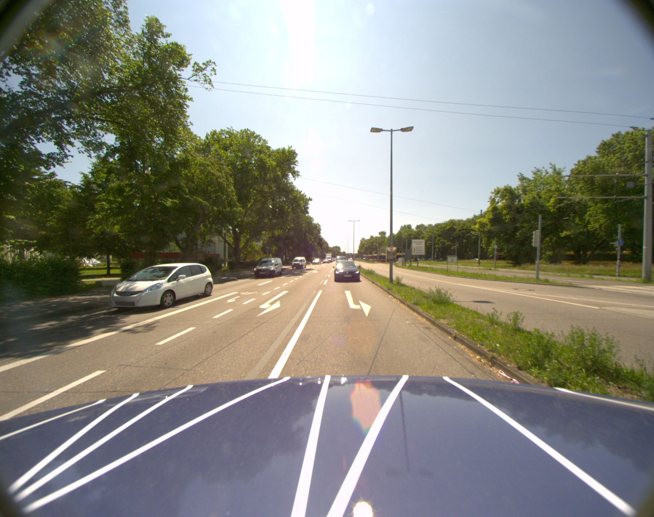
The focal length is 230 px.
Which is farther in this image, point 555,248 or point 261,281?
point 555,248

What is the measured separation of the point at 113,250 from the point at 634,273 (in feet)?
169

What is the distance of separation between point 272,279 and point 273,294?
26.5 feet

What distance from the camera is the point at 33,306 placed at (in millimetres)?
8191

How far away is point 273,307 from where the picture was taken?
8232 millimetres

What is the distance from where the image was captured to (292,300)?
9.49 m

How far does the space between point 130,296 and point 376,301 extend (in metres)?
8.26

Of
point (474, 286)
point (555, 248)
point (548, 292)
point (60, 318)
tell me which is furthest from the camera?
point (555, 248)

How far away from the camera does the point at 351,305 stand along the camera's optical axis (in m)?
8.39

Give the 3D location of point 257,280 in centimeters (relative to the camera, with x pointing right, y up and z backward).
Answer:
(-576, -159, -1874)

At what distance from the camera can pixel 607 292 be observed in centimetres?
1196

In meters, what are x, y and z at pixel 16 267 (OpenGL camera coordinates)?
(-11.53, -0.23, -8.48)

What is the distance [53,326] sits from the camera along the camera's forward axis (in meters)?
6.29

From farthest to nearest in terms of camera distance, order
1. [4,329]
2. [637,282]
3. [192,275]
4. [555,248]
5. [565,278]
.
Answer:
[555,248] → [565,278] → [637,282] → [192,275] → [4,329]

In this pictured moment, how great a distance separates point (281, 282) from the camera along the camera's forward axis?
55.5ft

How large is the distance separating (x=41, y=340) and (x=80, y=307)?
353 cm

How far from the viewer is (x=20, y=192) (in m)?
9.30

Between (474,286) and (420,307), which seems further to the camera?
(474,286)

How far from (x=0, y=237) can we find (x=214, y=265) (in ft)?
52.9

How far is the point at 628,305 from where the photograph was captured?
338 inches

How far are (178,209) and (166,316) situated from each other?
12.6 meters

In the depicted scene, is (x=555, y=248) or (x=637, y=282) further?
(x=555, y=248)

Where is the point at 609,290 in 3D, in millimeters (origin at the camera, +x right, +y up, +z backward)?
(15702, -1647, -12826)
